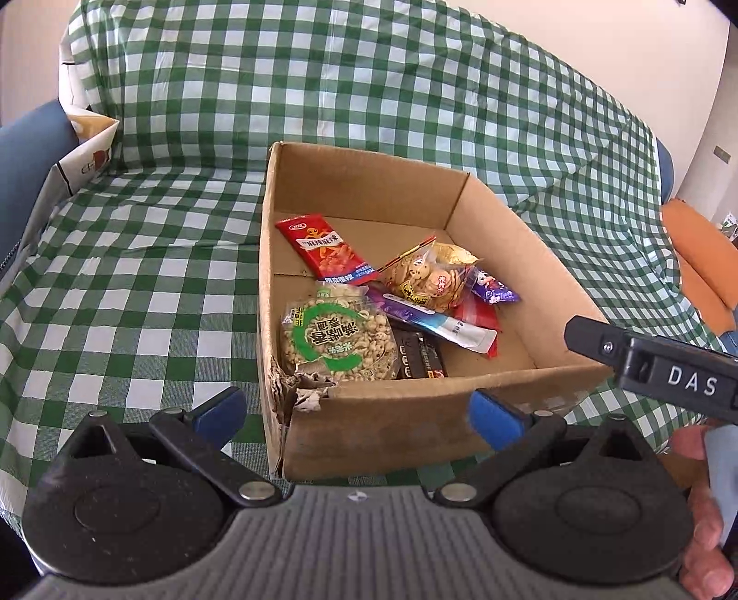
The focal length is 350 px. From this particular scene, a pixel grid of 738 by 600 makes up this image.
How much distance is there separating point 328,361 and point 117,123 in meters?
0.497

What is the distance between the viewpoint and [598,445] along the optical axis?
67 mm

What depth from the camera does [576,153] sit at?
0.701 meters

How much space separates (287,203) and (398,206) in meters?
0.156

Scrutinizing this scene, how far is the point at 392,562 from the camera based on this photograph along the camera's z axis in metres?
0.043

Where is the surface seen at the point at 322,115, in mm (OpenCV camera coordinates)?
(-67, -350, 549)

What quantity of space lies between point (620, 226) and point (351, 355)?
104.2cm

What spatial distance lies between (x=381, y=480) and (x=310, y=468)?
65 mm

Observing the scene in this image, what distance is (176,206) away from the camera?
44.1cm

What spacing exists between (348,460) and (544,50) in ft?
3.200

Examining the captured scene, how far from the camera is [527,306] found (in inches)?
13.81

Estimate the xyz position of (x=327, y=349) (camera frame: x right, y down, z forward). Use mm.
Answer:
(-22, 27, 229)

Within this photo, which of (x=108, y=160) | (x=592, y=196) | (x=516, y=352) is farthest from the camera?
(x=592, y=196)

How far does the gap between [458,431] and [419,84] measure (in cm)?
63.3

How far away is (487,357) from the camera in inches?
12.88

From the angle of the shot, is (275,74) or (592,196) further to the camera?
(592,196)

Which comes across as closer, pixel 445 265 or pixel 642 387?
pixel 642 387

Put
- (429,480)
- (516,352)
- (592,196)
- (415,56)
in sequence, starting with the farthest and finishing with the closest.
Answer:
(592,196) → (415,56) → (516,352) → (429,480)

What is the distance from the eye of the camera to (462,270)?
1.129 feet

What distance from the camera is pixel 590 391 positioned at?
230mm

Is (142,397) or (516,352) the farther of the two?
(516,352)

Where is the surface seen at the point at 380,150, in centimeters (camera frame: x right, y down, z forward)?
(4.0, -30.2, 60.8)

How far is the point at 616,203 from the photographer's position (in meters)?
0.805
